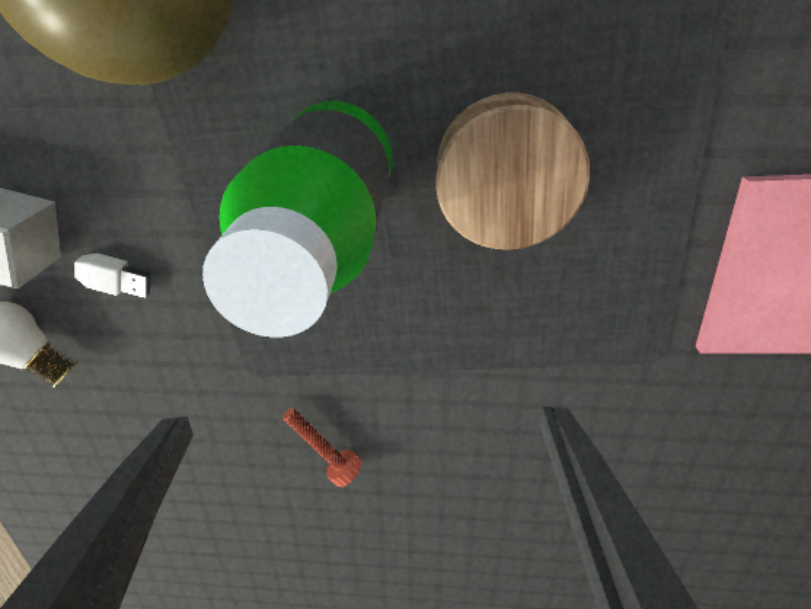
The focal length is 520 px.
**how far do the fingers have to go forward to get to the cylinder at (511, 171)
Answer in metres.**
Approximately 0.107 metres.

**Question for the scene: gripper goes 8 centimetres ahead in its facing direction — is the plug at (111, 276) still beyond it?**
Yes.

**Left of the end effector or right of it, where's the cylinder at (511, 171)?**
Right.

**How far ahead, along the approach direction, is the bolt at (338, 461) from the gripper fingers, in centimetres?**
Approximately 12.9 centimetres.

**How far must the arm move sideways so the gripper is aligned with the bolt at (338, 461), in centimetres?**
2.7 centimetres left.

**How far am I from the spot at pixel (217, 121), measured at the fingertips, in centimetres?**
Approximately 15.4 centimetres.

